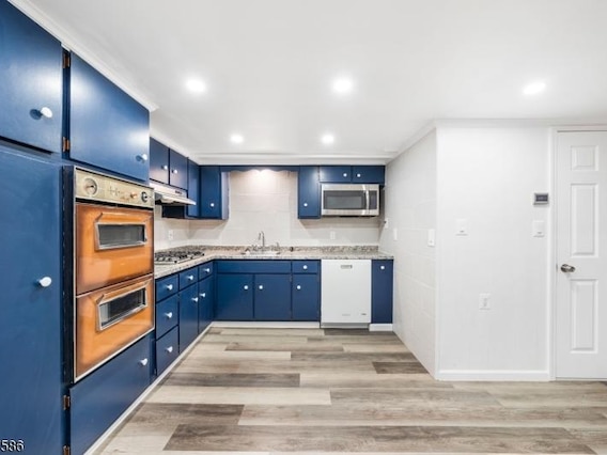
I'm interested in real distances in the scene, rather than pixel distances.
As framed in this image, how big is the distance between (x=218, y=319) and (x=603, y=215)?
410cm

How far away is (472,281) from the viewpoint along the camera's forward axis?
8.05 ft

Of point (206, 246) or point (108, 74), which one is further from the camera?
point (206, 246)

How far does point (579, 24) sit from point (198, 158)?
3705 mm

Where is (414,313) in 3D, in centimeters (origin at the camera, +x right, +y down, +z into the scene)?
(115, 89, 299)

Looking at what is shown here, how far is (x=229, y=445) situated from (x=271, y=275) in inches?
84.1

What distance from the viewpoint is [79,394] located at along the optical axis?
1.52 meters

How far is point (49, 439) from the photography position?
1.36 meters

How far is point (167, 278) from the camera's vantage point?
2501 millimetres

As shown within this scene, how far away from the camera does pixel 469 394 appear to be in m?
2.25

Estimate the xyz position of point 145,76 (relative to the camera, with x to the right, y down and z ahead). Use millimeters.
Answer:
(-989, -950, 1839)

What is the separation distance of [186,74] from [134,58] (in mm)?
280

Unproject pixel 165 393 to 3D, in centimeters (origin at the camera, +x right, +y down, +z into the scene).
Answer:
(-108, 130, 228)

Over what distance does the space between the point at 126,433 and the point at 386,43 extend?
2.72m

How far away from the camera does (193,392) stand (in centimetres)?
230

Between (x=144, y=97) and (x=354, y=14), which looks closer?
(x=354, y=14)

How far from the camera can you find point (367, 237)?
14.2ft

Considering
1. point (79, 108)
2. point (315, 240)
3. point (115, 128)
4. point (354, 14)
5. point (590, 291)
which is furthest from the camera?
point (315, 240)

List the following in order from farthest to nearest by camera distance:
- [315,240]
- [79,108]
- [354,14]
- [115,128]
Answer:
[315,240], [115,128], [79,108], [354,14]

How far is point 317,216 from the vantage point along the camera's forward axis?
4.04 meters

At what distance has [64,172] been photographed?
1.46 metres

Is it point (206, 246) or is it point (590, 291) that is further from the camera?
point (206, 246)

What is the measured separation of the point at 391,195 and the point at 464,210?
1.34m
